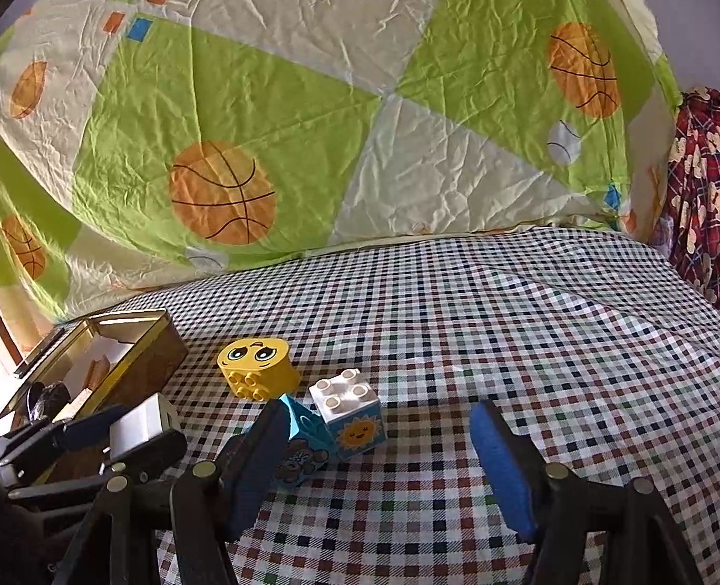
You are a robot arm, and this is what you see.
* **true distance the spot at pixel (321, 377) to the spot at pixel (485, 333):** 14 cm
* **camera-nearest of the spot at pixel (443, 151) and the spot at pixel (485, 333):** The spot at pixel (485, 333)
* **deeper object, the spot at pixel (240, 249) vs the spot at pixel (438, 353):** The spot at pixel (240, 249)
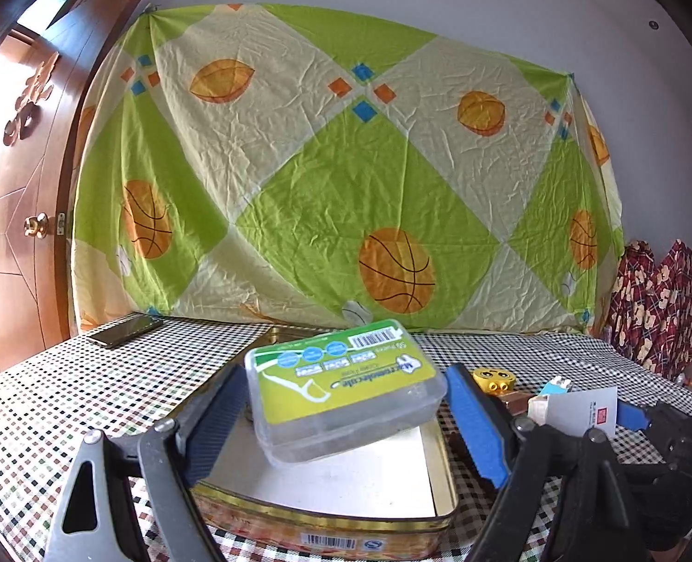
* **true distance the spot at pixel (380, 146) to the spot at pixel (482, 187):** 23 cm
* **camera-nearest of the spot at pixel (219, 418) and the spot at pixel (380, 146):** The spot at pixel (219, 418)
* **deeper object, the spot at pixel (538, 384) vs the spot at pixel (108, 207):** The spot at pixel (108, 207)
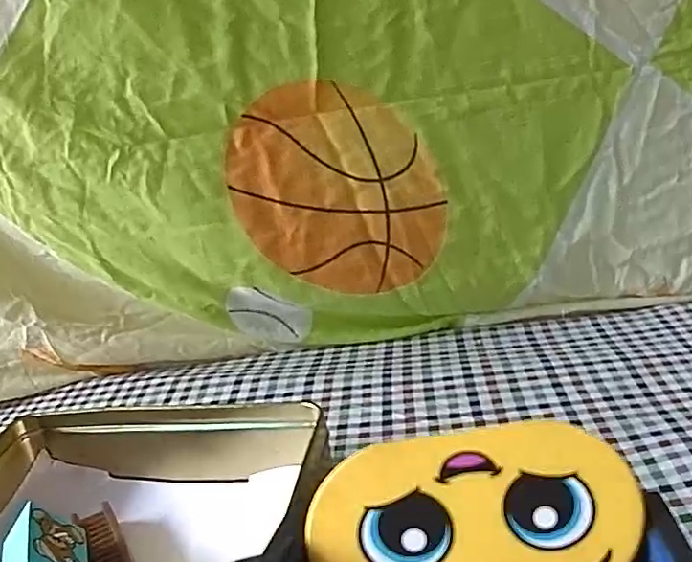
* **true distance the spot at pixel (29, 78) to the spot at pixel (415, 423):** 38 cm
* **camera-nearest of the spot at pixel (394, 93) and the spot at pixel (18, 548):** The spot at pixel (18, 548)
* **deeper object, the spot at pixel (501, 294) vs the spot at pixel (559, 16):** The spot at pixel (501, 294)
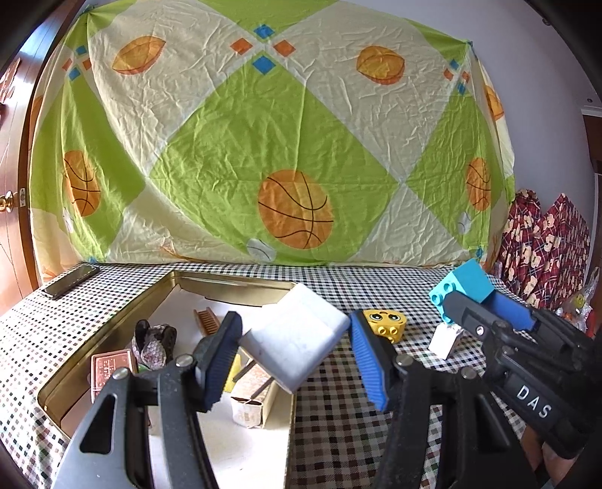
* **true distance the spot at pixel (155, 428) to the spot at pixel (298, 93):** 54 cm
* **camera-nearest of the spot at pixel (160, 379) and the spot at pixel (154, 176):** The spot at pixel (160, 379)
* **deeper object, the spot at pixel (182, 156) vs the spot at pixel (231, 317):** The spot at pixel (182, 156)
